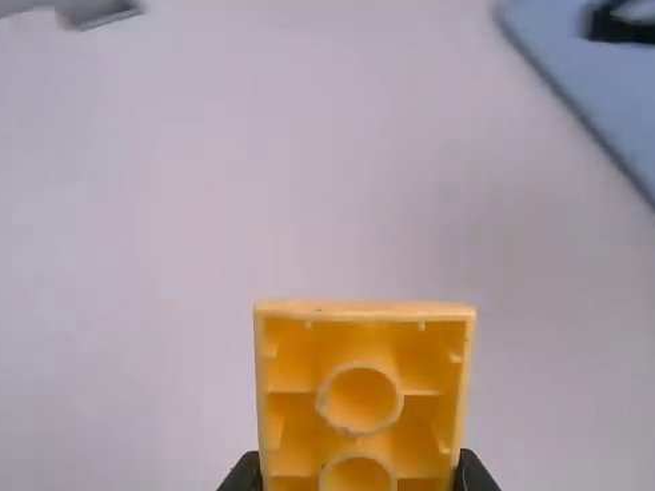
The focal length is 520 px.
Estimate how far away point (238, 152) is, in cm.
40.4
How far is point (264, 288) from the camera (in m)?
0.37
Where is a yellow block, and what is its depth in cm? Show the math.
Location: (358, 350)
Opposite edges: (259, 434), (462, 436)
Apparent span = sqrt((462 - 259)**2 + (436 - 434)**2) = 203 px
Real span ~ 3.2 cm
Distance from the camera = focal length * real span / apparent span = 520 * 3.2 / 203 = 8.2 cm
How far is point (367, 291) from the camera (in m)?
0.39
